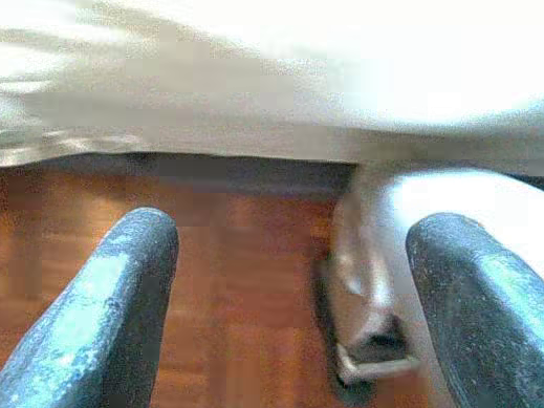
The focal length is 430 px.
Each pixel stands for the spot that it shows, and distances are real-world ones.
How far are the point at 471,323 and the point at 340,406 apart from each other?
1.932 ft

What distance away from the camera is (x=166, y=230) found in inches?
3.83

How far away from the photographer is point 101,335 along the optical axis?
0.058m

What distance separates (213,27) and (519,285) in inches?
4.22

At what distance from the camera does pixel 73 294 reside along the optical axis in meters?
0.064

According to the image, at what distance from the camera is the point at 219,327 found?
2.019ft

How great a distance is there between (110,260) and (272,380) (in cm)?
59.1

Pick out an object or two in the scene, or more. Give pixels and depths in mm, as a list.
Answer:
- wooden floor (240, 347): 612 mm

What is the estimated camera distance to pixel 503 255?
3.04 inches

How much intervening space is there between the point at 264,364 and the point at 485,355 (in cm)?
57.9

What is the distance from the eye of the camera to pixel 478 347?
7.3 centimetres

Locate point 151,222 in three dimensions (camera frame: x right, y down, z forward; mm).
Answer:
(-27, 4, 94)

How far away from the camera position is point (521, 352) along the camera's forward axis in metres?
0.062

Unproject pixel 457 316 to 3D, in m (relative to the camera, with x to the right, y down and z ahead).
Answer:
(0.035, 0.021, 0.079)

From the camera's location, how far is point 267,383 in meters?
0.609
